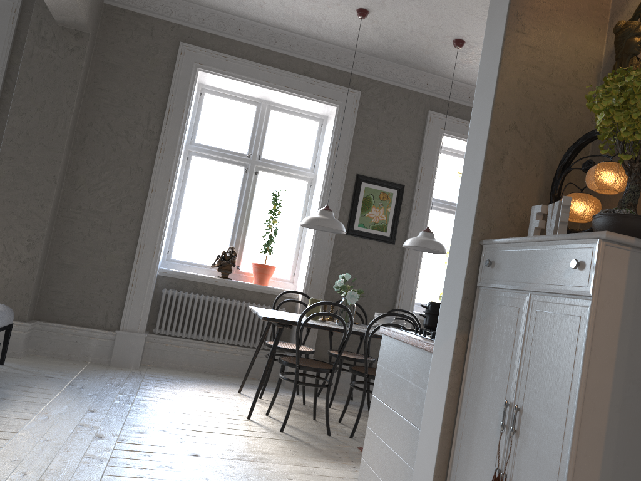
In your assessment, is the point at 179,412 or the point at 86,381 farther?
the point at 86,381

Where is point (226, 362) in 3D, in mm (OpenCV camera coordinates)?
(-1134, 1169, 5322)

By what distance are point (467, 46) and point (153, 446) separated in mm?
4005

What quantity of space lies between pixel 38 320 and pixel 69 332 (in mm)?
270

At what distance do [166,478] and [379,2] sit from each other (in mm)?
3692

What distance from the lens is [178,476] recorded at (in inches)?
104

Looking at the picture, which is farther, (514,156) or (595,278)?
(514,156)

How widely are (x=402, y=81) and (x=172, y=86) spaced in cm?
226

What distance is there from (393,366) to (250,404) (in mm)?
1976

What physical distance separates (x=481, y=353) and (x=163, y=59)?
14.1ft

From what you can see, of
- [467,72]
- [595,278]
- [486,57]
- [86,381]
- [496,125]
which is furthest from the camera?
[467,72]

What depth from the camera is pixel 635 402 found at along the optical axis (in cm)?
149

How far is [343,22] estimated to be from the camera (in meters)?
4.87

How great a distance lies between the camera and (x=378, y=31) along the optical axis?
490cm

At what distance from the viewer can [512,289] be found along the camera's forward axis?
72.1 inches

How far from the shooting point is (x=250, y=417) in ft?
12.8

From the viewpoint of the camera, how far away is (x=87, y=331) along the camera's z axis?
4791mm

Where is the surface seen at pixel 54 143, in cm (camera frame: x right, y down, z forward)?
(-242, -81, 462)

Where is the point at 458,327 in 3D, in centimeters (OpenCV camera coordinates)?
(43, 33, 207)

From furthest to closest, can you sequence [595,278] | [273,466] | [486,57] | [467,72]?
[467,72] > [273,466] > [486,57] > [595,278]

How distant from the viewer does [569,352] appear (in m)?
1.52

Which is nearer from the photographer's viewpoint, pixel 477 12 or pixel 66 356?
pixel 477 12

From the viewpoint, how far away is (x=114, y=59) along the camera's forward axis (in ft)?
16.3
